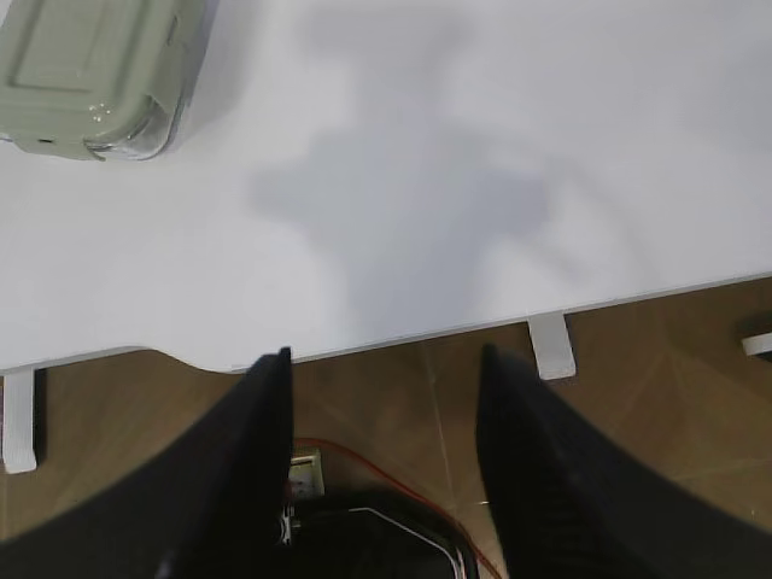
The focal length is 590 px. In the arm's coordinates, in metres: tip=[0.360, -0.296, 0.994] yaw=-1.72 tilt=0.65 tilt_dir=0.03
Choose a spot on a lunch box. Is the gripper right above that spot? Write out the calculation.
Lunch box: at (91, 74)
Spot straight below the gripper: (449, 394)
Error right in the image ≈ -0.169 m
Error up in the image ≈ 0.166 m
Image right, in the arm's axes = (cos(yaw), sin(yaw)) = (cos(-1.72), sin(-1.72)) = (-0.149, -0.989)
Image up, in the arm's axes = (-sin(yaw), cos(yaw)) = (0.989, -0.149)
Move = error right × image right + error up × image up = -0.169 × (-0.149, -0.989) + 0.166 × (0.989, -0.149) = (0.189, 0.142) m
New position = tip + move = (0.360, -0.296) + (0.189, 0.142) = (0.549, -0.154) m
Distance to move = √(0.189² + 0.142²) = 0.236 m
Lined up (within 0.02 m)? 0.236 ≥ 0.02, so no
